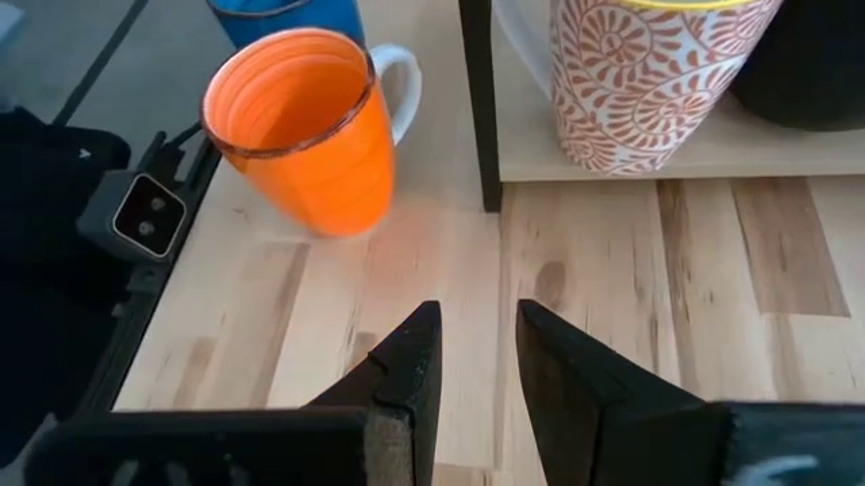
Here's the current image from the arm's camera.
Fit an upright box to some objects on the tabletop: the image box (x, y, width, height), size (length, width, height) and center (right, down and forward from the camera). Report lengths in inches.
- orange mug: [201, 28, 221, 208]; [4.2, 3.3, 4.1]; [-2.2, -2.1, 10.4] in

